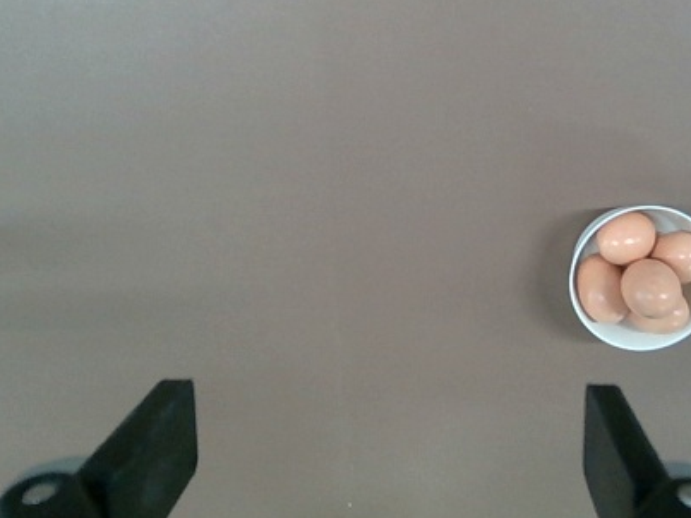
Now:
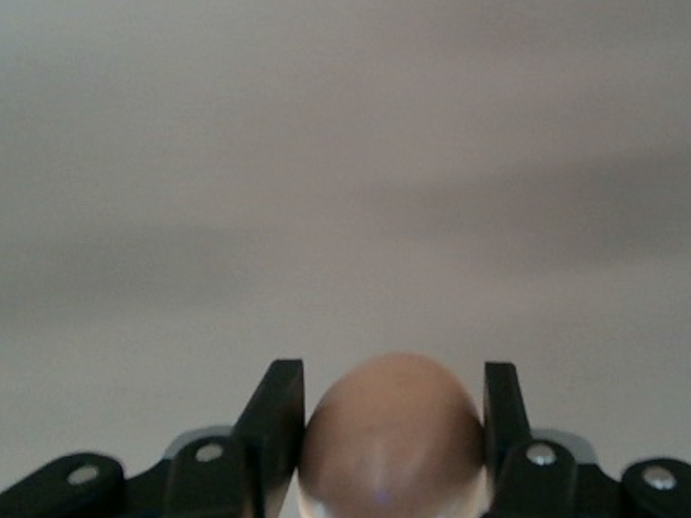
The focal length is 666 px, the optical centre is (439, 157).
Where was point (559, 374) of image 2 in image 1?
[350, 301]
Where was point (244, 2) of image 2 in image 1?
[164, 48]
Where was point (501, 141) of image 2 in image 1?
[307, 137]
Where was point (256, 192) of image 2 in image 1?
[162, 160]
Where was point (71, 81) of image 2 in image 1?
[65, 87]
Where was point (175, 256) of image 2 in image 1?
[111, 198]
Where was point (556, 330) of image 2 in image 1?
[346, 267]
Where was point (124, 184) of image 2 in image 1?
[86, 150]
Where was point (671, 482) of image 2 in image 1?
on the gripper
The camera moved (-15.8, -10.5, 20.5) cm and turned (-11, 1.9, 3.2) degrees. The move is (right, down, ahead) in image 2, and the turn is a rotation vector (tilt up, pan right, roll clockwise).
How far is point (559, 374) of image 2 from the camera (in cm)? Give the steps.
Same point in image 1: (350, 301)
Lens distortion: small
Corrected for the turn = (350, 301) rotated by (11, -1.9, -3.2) degrees = (334, 177)
Parallax in x = 334 − 559 = -225 px
Pixels from centre = 334 − 439 = -105 px
Depth = (focal length × move right − pixels from centre × move ahead) / parallax = (666 × (-15.8) − (-105) × 20.5) / (-225) = (-10522.8 − (-2152.5)) / (-225) = -8370.3 / (-225) = 37.2 cm
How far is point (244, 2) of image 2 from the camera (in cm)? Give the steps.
Same point in image 1: (164, 48)
Lens distortion: small
Corrected for the turn = (164, 48) rotated by (11, -1.9, -3.2) degrees = (113, -74)
Parallax in x = 113 − 244 = -131 px
Pixels from centre = 113 − 439 = -326 px
Depth = (focal length × move right − pixels from centre × move ahead) / parallax = (666 × (-15.8) − (-326) × 20.5) / (-131) = (-10522.8 − (-6683)) / (-131) = -3839.8 / (-131) = 29.3 cm
